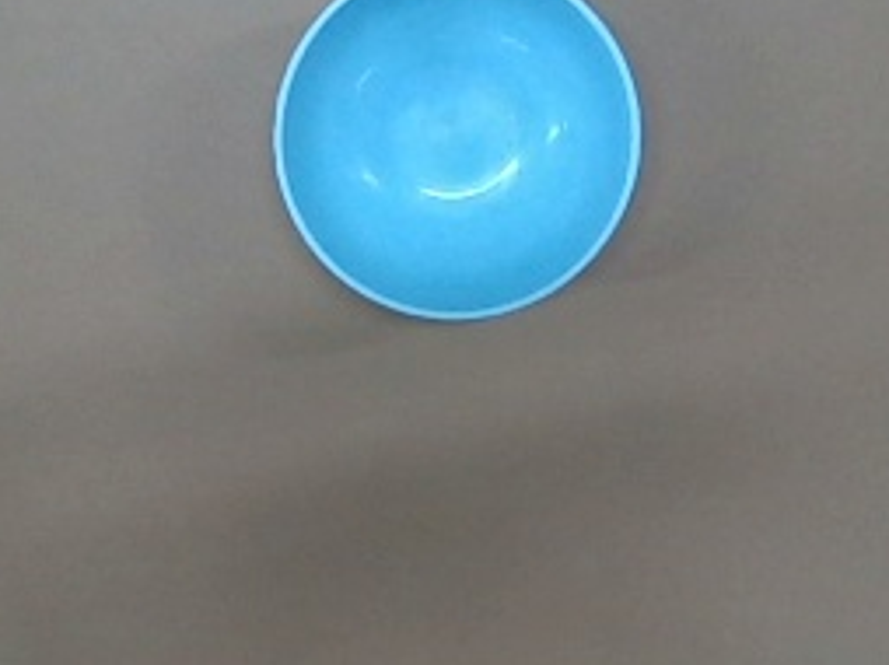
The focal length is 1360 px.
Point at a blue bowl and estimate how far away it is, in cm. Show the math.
Position in the image: (460, 113)
Edge pixels: (278, 136), (638, 136)
Size in pixels = 638 - 278 = 360 px
True size ≈ 13.6 cm
Distance from the camera = focal length × true size / size in pixels = 1360 × 13.6 / 360 = 51.4 cm
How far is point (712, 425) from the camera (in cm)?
58.2
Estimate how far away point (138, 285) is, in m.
0.56
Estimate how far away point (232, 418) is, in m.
0.58
